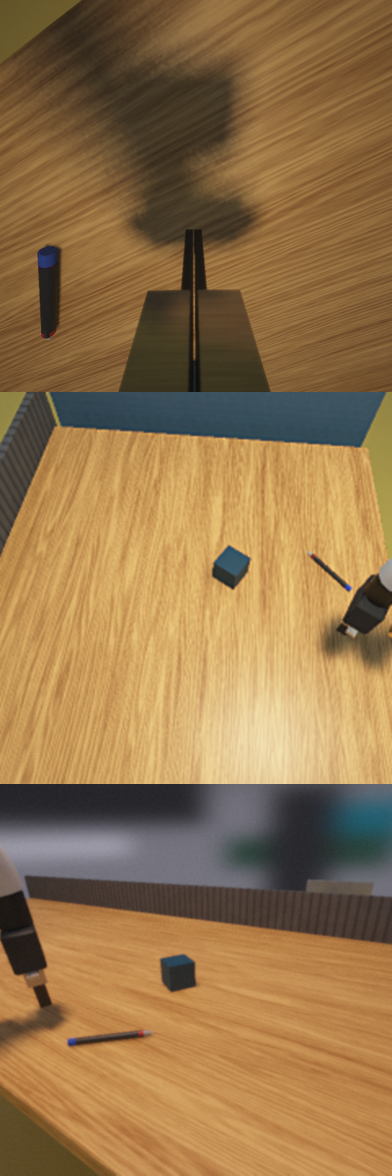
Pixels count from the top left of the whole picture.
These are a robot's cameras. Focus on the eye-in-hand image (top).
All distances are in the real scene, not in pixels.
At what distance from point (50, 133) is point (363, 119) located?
0.189m

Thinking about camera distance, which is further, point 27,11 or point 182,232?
point 27,11

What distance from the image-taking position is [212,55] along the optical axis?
3.37 inches

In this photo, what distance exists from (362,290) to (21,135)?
326mm

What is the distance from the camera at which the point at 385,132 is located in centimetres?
10.8

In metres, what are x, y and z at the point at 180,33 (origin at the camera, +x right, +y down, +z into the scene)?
(-0.007, -0.079, 0.081)

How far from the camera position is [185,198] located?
0.119 m

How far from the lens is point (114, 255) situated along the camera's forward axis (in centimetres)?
13.6

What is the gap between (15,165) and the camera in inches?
3.99

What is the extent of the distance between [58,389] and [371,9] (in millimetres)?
494

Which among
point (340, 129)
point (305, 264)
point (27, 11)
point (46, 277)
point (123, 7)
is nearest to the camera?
point (123, 7)

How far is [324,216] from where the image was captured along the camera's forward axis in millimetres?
133

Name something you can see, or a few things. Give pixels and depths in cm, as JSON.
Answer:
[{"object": "marker", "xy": [47, 289], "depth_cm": 13.3}]

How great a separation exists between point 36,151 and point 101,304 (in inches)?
5.82

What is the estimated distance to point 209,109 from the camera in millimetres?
96

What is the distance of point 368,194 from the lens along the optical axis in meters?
0.128

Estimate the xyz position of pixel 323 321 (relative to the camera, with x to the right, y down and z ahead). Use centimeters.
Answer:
(15.6, 15.5, 20.1)

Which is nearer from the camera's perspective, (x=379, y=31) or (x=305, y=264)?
(x=379, y=31)
